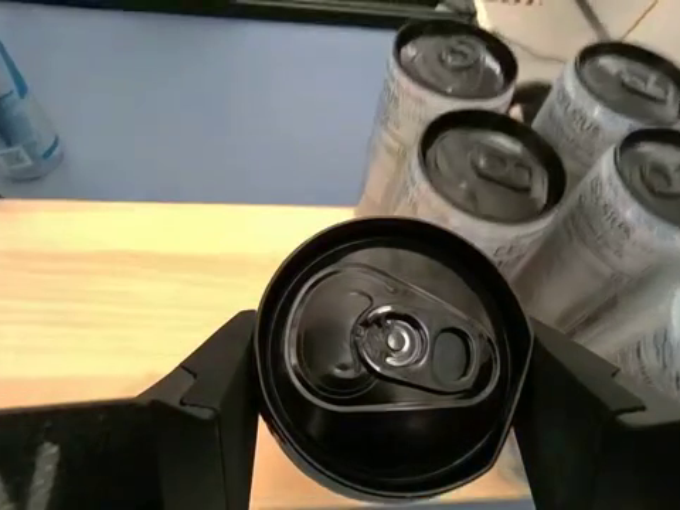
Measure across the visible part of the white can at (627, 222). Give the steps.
Actual span ≈ 4.5 cm
Opposite edges: (597, 163), (652, 269)
Span in the image = sqrt((652 - 597)^2 + (269 - 163)^2) = 119 px
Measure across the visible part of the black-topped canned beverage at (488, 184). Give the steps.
Actual span ≈ 5.3 cm
Opposite edges: (418, 146), (552, 220)
Span in the image = sqrt((552 - 418)^2 + (220 - 146)^2) = 153 px
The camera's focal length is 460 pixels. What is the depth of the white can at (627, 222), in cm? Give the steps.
Depth = focal length * actual span / span in the image = 460 * 4.5 / 119 = 17.4 cm
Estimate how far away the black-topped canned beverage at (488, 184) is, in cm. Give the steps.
Depth = focal length * actual span / span in the image = 460 * 5.3 / 153 = 15.9 cm
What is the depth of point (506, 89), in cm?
18.9
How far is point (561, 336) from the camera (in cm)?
9.3
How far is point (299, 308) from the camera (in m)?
0.097
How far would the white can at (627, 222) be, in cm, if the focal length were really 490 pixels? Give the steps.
Depth = focal length * actual span / span in the image = 490 * 4.5 / 119 = 18.5 cm
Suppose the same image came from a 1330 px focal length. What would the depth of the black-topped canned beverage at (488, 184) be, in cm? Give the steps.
Depth = focal length * actual span / span in the image = 1330 * 5.3 / 153 = 46.1 cm
